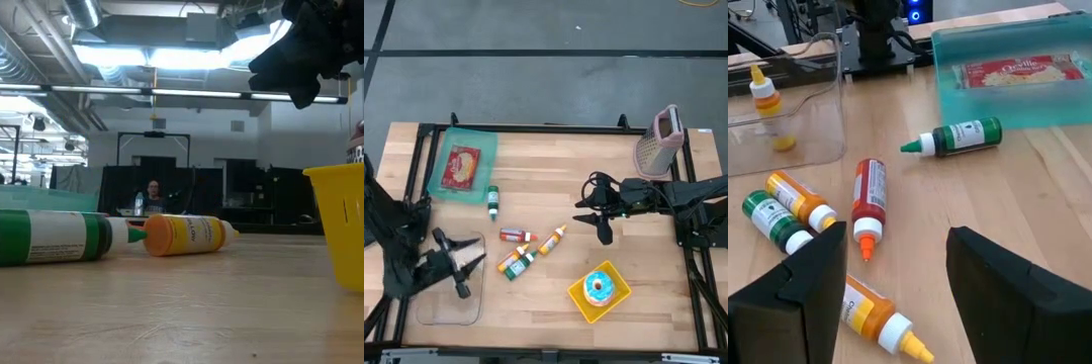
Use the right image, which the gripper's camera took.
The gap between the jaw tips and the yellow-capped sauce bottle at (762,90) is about 14.8 inches.
